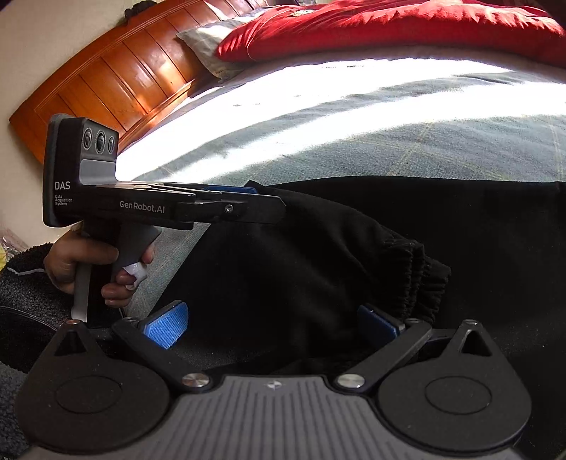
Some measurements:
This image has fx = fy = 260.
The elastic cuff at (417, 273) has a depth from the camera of 135 millimetres.
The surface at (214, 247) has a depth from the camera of 255 millimetres.
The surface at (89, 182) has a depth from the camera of 158 millimetres.
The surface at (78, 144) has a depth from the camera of 139 millimetres.
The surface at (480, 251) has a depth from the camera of 137 millimetres.
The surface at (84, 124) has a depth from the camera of 139 millimetres.
